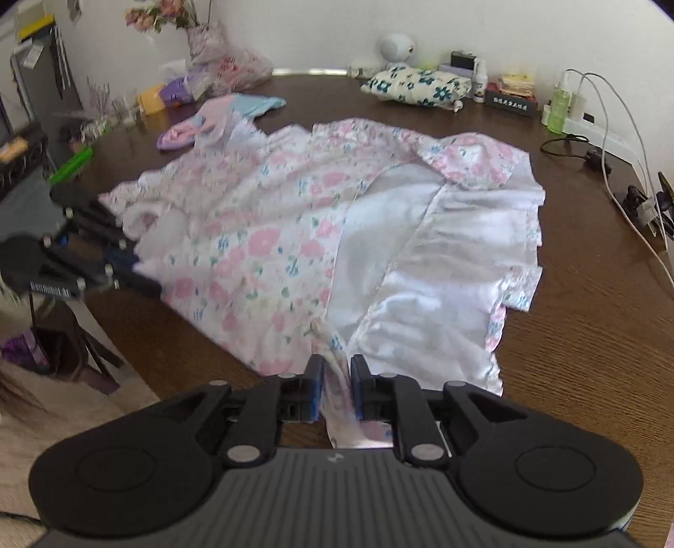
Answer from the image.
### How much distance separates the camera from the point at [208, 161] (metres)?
0.395 m

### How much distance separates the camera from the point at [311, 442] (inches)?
6.5 in

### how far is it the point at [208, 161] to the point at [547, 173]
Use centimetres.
46.9 cm

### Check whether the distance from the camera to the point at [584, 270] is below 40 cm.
Yes

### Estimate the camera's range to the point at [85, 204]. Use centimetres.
21.0 cm

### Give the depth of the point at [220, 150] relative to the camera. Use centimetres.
40.5 cm

